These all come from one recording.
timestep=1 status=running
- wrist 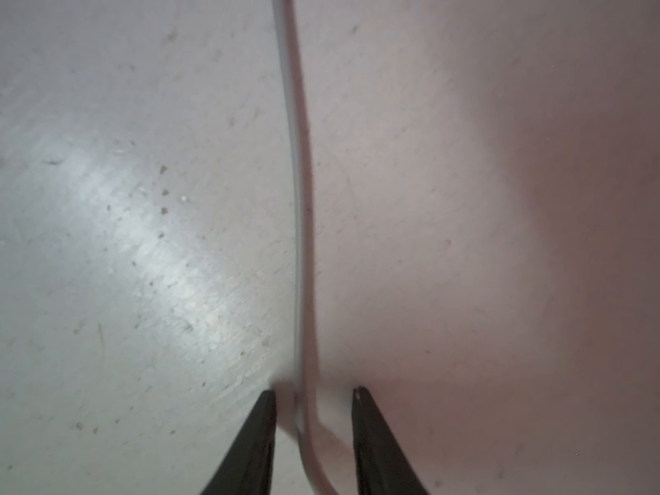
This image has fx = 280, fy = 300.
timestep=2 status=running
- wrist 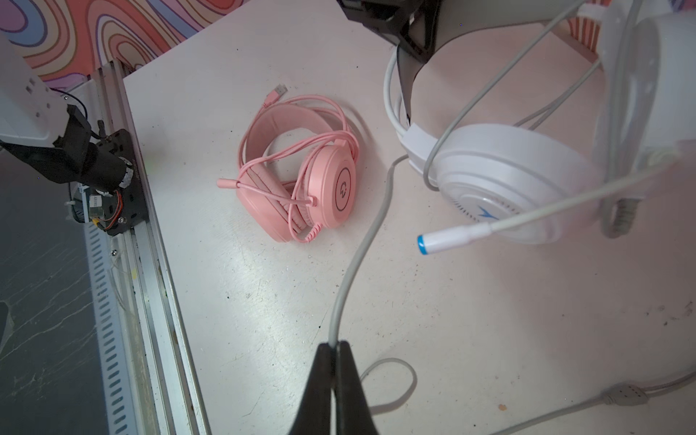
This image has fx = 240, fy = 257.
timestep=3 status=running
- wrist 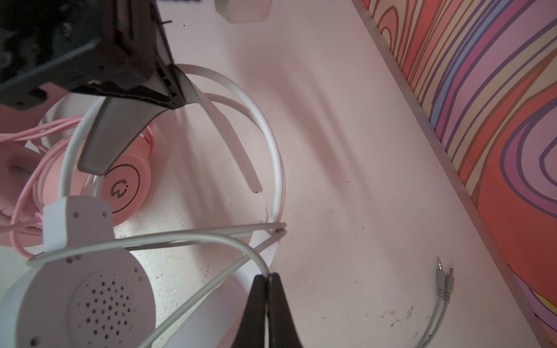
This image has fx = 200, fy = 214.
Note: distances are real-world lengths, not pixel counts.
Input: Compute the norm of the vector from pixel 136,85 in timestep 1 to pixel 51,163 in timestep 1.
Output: 0.035 m
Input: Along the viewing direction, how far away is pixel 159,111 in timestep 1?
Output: 0.077 m
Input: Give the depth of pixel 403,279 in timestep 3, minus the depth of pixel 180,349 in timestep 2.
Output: -0.067 m
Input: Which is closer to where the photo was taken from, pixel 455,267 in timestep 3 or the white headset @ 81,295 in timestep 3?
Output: The white headset @ 81,295 in timestep 3
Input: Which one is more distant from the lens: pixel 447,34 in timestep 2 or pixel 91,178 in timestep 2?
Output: Pixel 91,178 in timestep 2
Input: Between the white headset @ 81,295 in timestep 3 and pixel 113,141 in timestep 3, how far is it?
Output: 0.107 m
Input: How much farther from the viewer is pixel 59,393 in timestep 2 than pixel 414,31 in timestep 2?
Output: 0.119 m
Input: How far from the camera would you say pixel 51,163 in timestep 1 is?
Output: 0.079 m
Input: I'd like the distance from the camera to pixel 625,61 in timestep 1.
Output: 0.079 m
